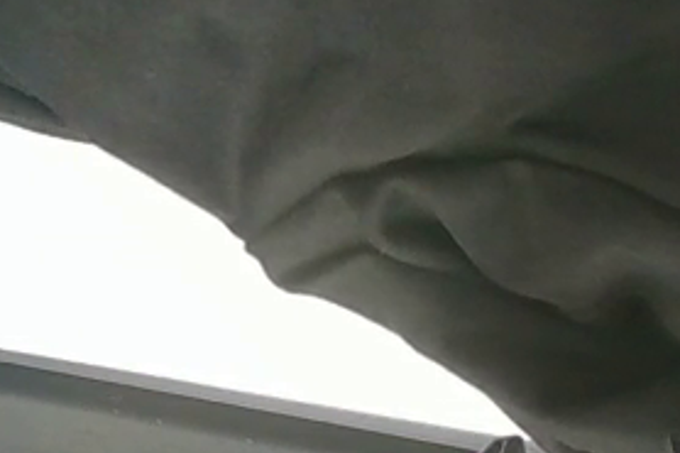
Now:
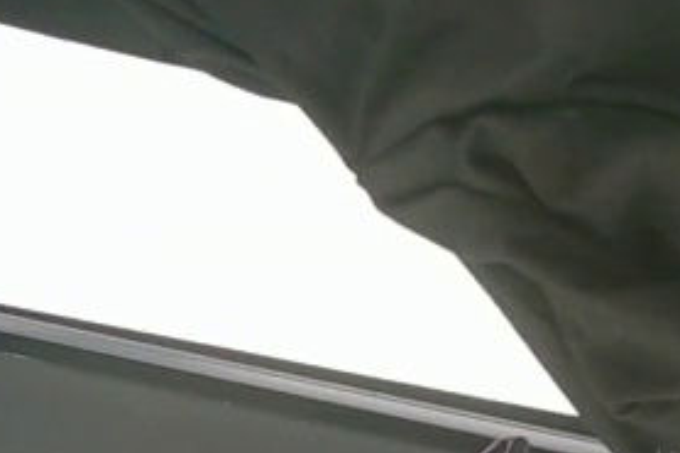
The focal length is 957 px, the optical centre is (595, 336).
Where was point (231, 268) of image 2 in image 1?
[128, 302]
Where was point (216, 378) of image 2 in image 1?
[143, 398]
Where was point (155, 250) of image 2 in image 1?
[34, 283]
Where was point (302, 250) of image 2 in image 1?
[206, 289]
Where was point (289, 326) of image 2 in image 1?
[212, 358]
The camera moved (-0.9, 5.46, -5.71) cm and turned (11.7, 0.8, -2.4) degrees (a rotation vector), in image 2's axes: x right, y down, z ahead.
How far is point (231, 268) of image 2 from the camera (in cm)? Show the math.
In image 1: (128, 302)
Lens distortion: small
With the camera's turn undone = (128, 302) rotated by (-11.7, -0.8, 2.4) degrees = (103, 479)
Parallax in y = 479 − 268 = 211 px
Pixels from centre = 479 − 336 = 143 px
Depth = (focal length × move down − pixels from centre × move ahead) ÷ parallax = (957 × 5.46 − 143 × (-5.71)) ÷ 211 = (5225.22 − (-816.53)) ÷ 211 = 6041.75 ÷ 211 = 28.6 cm
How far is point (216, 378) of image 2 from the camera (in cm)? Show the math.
In image 1: (143, 398)
Lens distortion: small
With the camera's turn undone = (143, 398) rotated by (-11.7, -0.8, 2.4) degrees = (105, 580)
Parallax in y = 580 − 378 = 202 px
Pixels from centre = 580 − 336 = 244 px
Depth = (focal length × move down − pixels from centre × move ahead) ÷ parallax = (957 × 5.46 − 244 × (-5.71)) ÷ 202 = (5225.22 − (-1393.24)) ÷ 202 = 6618.46 ÷ 202 = 32.8 cm
